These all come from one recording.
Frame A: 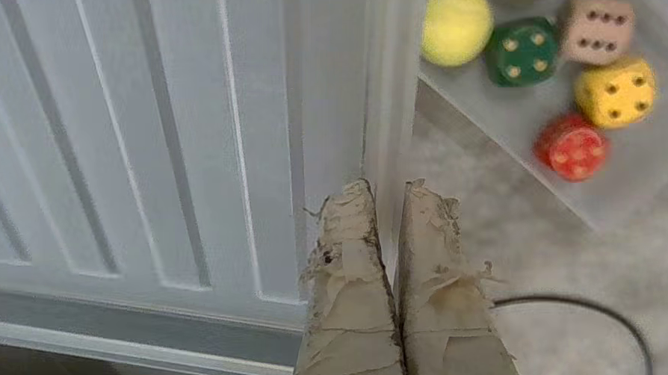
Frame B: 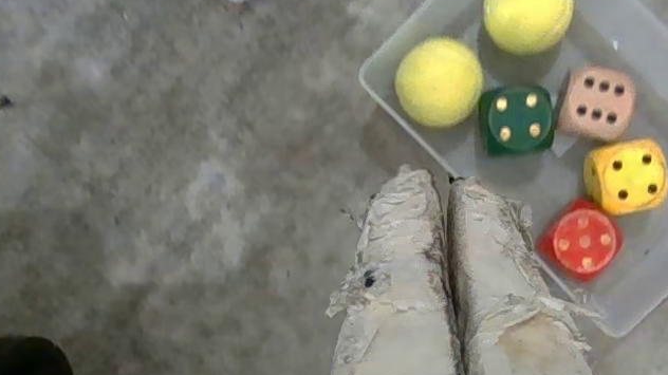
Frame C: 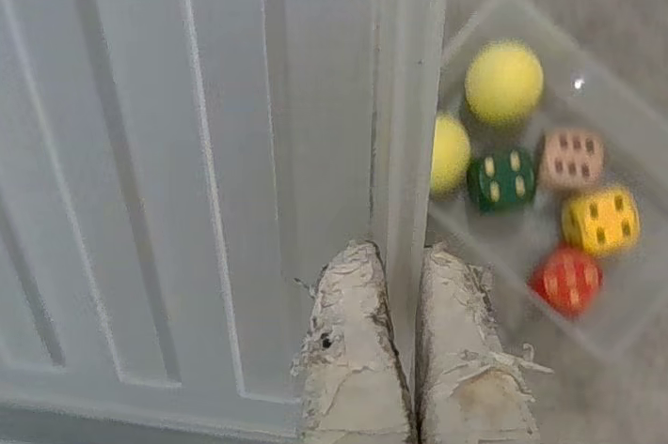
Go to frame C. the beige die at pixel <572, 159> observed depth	19.7 inches
